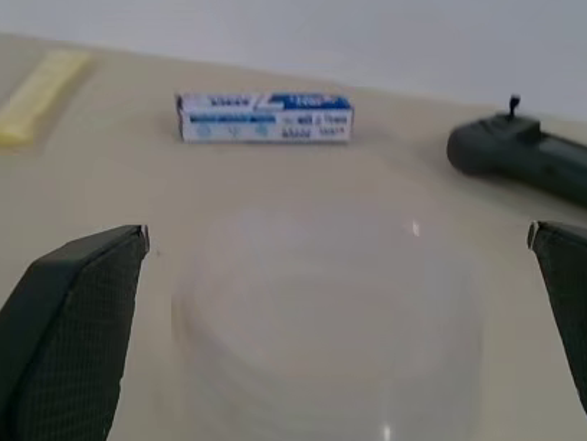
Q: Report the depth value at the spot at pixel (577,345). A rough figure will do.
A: 0.09 m
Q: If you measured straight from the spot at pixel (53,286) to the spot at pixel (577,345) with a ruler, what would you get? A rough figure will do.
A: 0.08 m
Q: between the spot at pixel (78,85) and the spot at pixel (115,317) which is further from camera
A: the spot at pixel (78,85)
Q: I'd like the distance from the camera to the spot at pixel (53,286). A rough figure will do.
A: 0.07 m
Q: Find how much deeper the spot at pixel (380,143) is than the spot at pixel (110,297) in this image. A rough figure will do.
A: 0.45 m
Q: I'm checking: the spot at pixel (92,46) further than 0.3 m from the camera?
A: yes
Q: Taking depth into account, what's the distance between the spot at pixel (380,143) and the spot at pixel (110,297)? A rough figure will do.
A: 0.47 m
